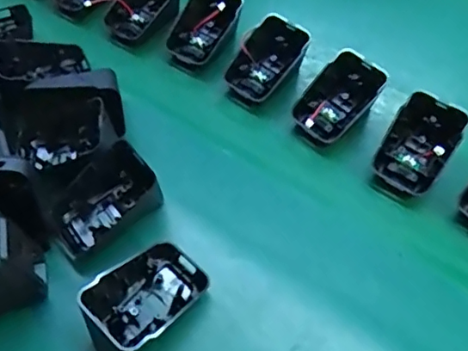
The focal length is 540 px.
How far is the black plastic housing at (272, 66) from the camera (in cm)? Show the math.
Opposite edges: (289, 22), (240, 102)
Actual span ~ 7.4 cm
Span in pixels = sqrt((289 - 240)**2 + (102 - 22)**2) = 94 px
Distance from the camera = focal length * actual span / span in pixels = 540 * 7.4 / 94 = 42.5 cm
